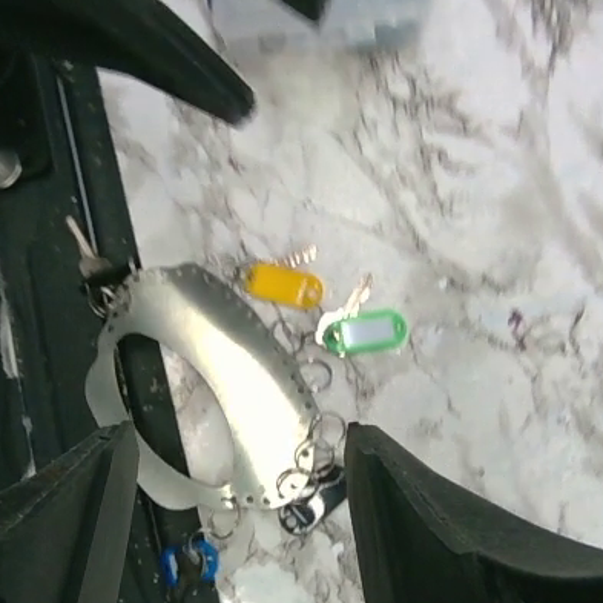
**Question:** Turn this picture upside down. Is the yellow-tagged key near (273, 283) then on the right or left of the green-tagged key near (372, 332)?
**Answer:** right

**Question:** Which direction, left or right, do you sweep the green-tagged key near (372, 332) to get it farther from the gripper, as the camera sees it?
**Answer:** right

